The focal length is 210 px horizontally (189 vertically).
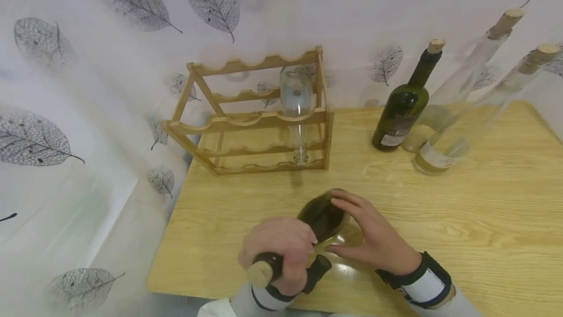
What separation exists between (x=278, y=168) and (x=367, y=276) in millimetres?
331

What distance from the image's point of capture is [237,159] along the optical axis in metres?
0.659

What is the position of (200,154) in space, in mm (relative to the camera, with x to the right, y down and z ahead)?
(-195, -9, 500)

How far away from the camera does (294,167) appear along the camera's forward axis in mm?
568

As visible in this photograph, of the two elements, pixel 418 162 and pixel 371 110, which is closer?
pixel 418 162

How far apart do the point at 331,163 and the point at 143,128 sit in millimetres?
485

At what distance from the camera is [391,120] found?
0.478 meters

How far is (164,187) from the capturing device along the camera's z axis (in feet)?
1.852

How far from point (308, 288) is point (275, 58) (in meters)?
0.510

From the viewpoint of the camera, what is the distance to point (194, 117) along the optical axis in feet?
2.293

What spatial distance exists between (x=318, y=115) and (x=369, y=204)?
7.70 inches

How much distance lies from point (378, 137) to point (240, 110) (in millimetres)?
608

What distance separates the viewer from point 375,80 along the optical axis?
57.3cm

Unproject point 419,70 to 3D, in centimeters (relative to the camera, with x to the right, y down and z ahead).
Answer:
(24.8, -17.6, 37.5)

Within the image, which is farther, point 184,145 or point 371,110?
point 371,110

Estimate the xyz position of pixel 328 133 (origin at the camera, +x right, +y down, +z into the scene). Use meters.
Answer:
(0.094, -0.056, 0.425)

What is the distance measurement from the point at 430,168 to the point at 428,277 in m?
0.282

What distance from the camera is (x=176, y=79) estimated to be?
1.945 ft

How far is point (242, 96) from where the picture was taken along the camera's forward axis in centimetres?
60.0

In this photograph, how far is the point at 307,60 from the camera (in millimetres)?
495
